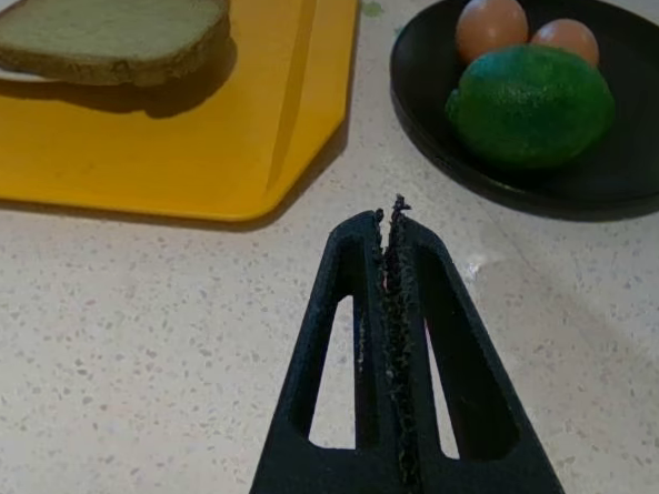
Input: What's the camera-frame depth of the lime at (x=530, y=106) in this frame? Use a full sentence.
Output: Measured from the camera, the lime at (x=530, y=106) is 14.5 in away.
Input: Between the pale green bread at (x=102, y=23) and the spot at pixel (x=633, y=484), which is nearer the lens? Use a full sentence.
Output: The nearer to the camera, of the spot at pixel (x=633, y=484) and the pale green bread at (x=102, y=23), is the spot at pixel (x=633, y=484).
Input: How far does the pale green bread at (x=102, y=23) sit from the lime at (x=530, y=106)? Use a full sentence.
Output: The direct distance between the lime at (x=530, y=106) and the pale green bread at (x=102, y=23) works out to 10.2 in.
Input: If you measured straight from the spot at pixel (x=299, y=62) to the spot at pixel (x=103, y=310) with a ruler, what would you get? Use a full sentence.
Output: From the spot at pixel (x=299, y=62) to the spot at pixel (x=103, y=310) it is 8.3 in.
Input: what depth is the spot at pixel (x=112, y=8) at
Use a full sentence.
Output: The depth at the spot at pixel (x=112, y=8) is 17.6 in.
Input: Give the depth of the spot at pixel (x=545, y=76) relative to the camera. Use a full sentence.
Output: The range from the camera to the spot at pixel (x=545, y=76) is 14.5 in.
